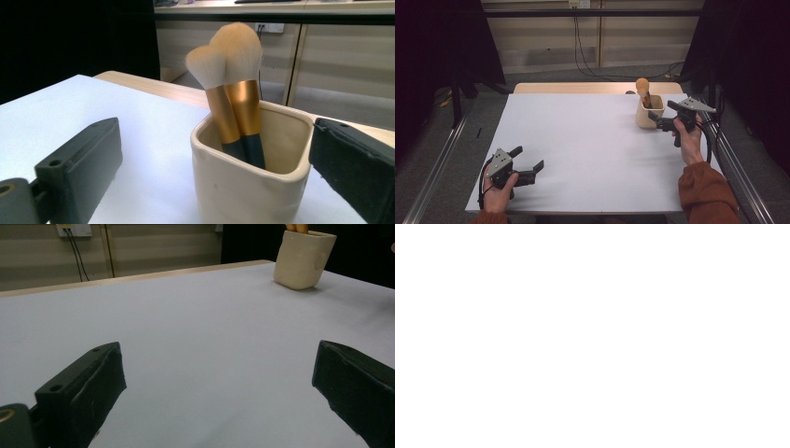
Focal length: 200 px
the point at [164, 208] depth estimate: 219 millimeters.
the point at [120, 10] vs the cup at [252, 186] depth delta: 1227 millimeters.
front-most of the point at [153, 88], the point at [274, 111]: The point at [274, 111].
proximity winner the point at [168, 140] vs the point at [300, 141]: The point at [300, 141].
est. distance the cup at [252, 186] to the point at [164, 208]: 131 millimeters.
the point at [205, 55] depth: 150 millimeters.
